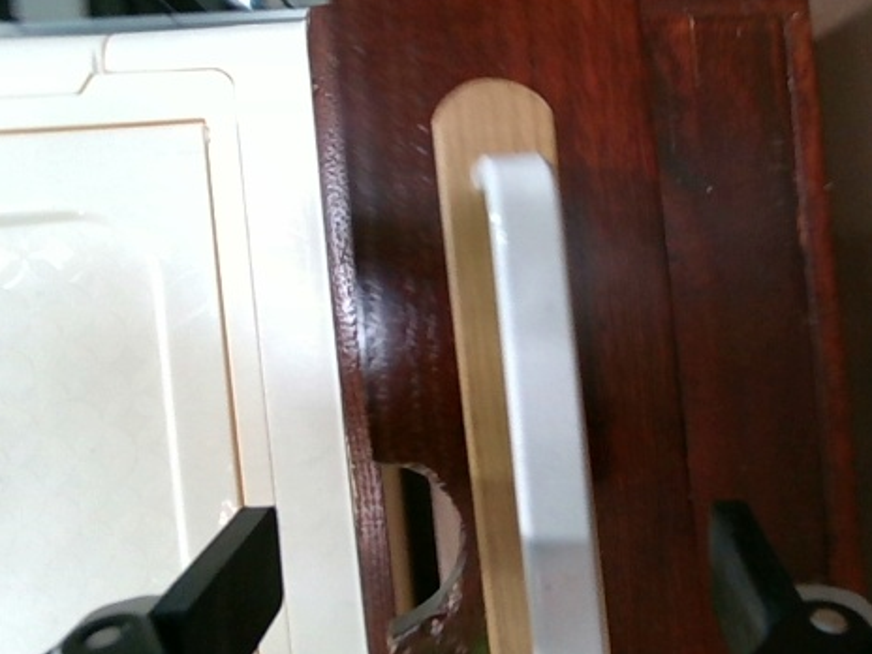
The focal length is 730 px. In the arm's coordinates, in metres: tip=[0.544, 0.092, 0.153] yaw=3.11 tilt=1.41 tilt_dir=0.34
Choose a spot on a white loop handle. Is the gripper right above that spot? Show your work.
White loop handle: at (538, 404)
Where the gripper would land: (509, 475)
Error right in the picture ≈ 0.007 m
Error up in the picture ≈ 0.026 m
Picture right, in the arm's axes = (cos(yaw), sin(yaw)) = (cos(3.11), sin(3.11)) = (-1.000, 0.032)
Picture up, in the arm's axes = (-sin(yaw), cos(yaw)) = (-0.032, -1.000)
Move = error right · picture right + error up · picture up = 0.007 · (-1.000, 0.032) + 0.026 · (-0.032, -1.000) = (-0.008, -0.026) m
Target = tip + move = (0.544, 0.092) + (-0.008, -0.026) = (0.536, 0.066) m
Length of the move = √((-0.008)² + (-0.026)²) = 0.027 m
Lined up (within 0.02 m)? 0.027 ≥ 0.02, so no
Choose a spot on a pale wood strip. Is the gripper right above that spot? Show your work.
Pale wood strip: at (468, 350)
Where the gripper would land: (509, 475)
Error right in the picture ≈ -0.019 m
Error up in the picture ≈ 0.022 m
Picture right, in the arm's axes = (cos(yaw), sin(yaw)) = (cos(3.11), sin(3.11)) = (-1.000, 0.032)
Picture up, in the arm's axes = (-sin(yaw), cos(yaw)) = (-0.032, -1.000)
Move = error right · picture right + error up · picture up = -0.019 · (-1.000, 0.032) + 0.022 · (-0.032, -1.000) = (0.018, -0.023) m
Target = tip + move = (0.544, 0.092) + (0.018, -0.023) = (0.562, 0.069) m
Length of the move = √(0.018² + (-0.023)²) = 0.029 m
Lined up (within 0.02 m)? 0.029 ≥ 0.02, so no
